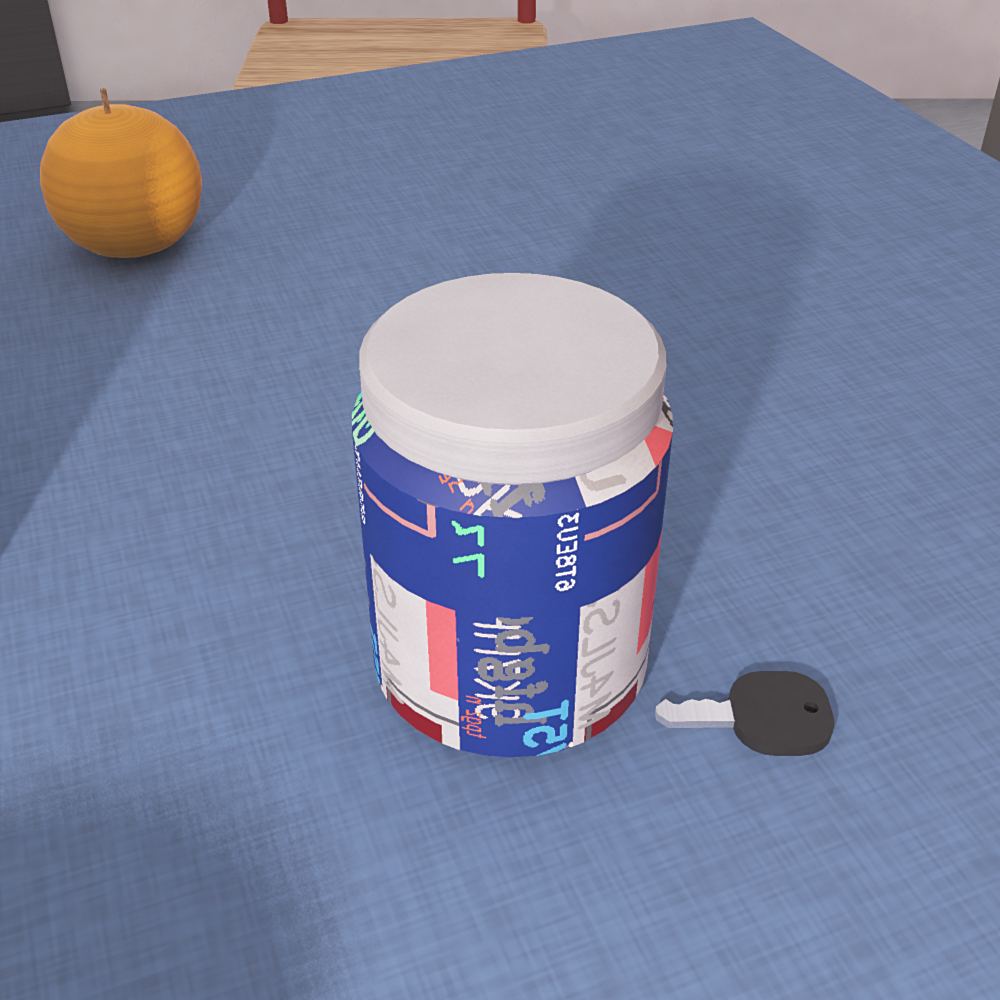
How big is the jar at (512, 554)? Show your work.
Actual size ≈ 12.4 cm
Opposite edges: (512, 273), (512, 756)
Apparent size = 756 − 273 = 483 px
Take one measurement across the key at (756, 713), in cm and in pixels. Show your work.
Actual size ≈ 4.8 cm
Opposite edges: (655, 713), (832, 713)
Apparent size = 832 − 655 = 177 px
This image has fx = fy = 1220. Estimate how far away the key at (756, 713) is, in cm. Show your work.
Distance from the camera = focal length × actual size / apparent size = 1220 × 4.8 / 177 = 33.1 cm
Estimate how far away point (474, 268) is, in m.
0.534
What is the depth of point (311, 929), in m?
0.287
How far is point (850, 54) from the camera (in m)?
2.773
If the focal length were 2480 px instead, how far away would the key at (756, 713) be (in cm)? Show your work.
Distance from the camera = focal length × actual size / apparent size = 2480 × 4.8 / 177 = 67.3 cm
